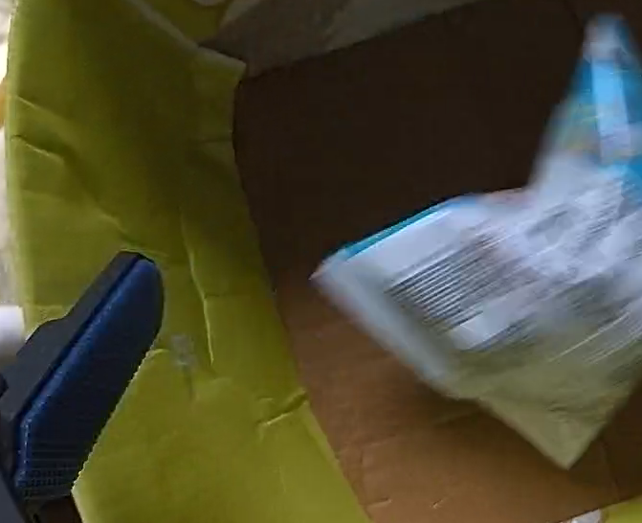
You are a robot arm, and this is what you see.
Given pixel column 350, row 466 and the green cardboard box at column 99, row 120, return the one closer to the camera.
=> green cardboard box at column 99, row 120
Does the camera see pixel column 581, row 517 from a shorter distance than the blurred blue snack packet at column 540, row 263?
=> No
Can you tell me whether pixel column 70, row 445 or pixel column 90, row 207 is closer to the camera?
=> pixel column 70, row 445
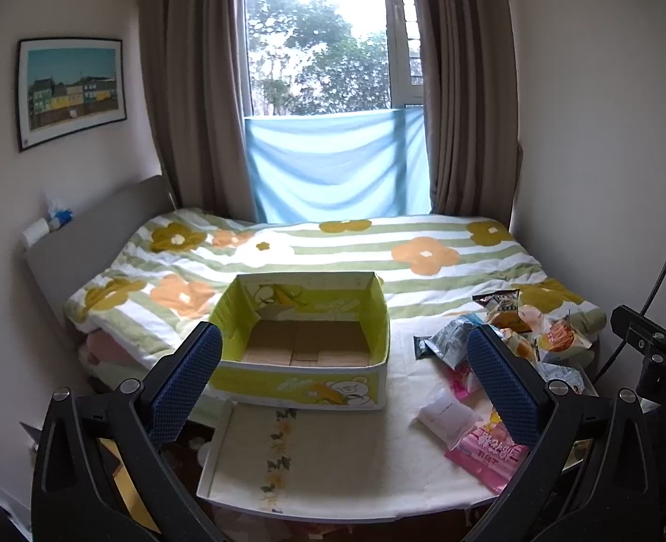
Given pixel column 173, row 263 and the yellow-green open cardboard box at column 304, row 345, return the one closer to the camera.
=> yellow-green open cardboard box at column 304, row 345
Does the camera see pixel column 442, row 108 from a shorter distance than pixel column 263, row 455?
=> No
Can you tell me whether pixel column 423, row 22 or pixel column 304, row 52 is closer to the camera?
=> pixel column 423, row 22
